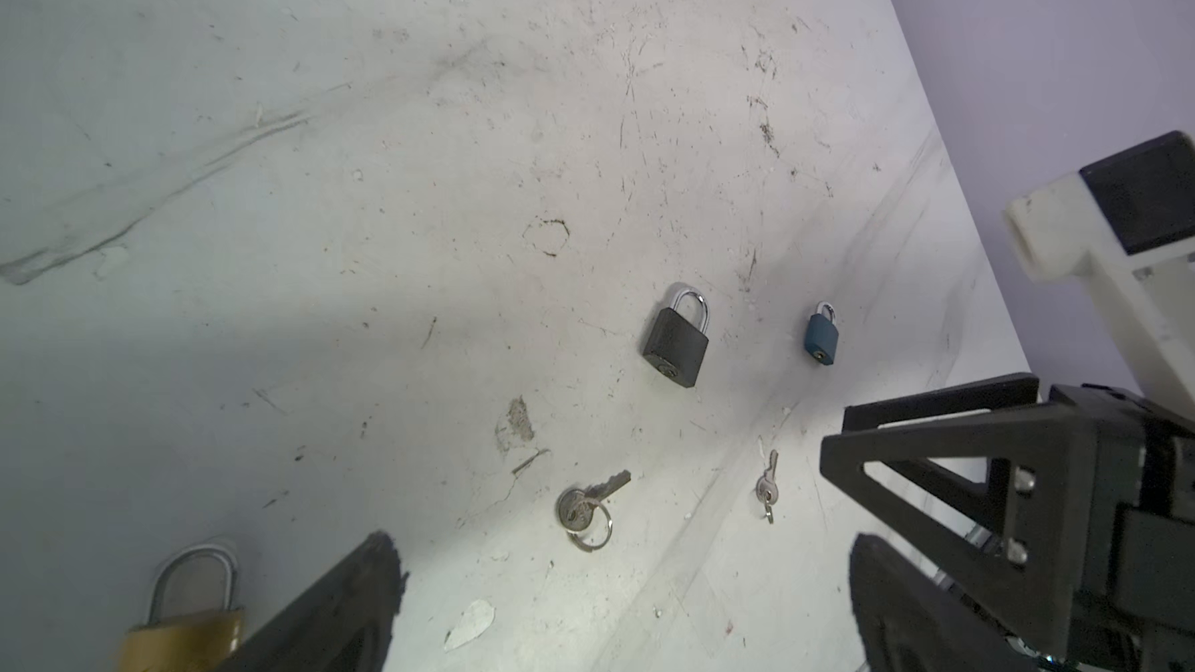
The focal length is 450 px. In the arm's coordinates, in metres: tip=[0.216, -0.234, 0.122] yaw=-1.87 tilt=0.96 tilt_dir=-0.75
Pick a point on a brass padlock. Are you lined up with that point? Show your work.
Brass padlock: at (184, 633)
Spot straight below the gripper: (484, 530)
Offset right in the picture ≈ -0.082 m
Offset up in the picture ≈ -0.020 m
Picture right, in the arm's axes = (cos(yaw), sin(yaw)) = (cos(-1.87), sin(-1.87)) = (-0.295, -0.956)
Picture up, in the arm's axes = (-sin(yaw), cos(yaw)) = (0.956, -0.295)
Move = offset right × picture right + offset up × picture up = -0.082 × (-0.295, -0.956) + (-0.020) × (0.956, -0.295) = (0.005, 0.084) m
New position = tip + move = (0.216, -0.234) + (0.005, 0.084) = (0.221, -0.150) m
Distance to move = √(0.005² + 0.084²) = 0.084 m
Lined up (within 0.02 m)? 0.084 ≥ 0.02, so no
